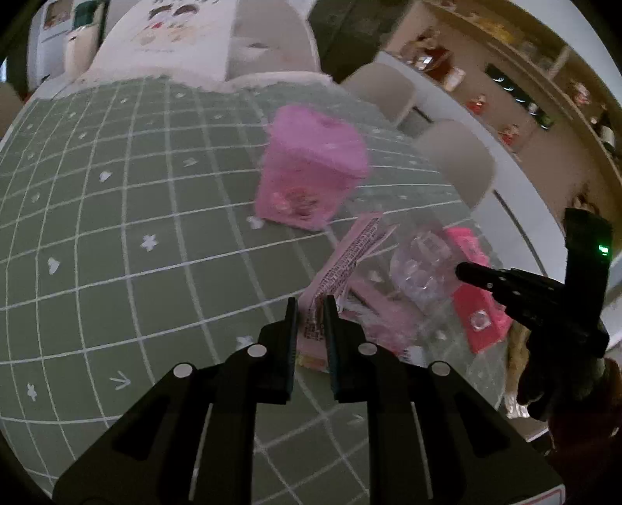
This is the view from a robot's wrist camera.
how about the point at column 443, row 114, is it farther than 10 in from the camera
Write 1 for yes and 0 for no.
1
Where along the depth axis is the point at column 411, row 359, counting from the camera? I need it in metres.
0.200 m.
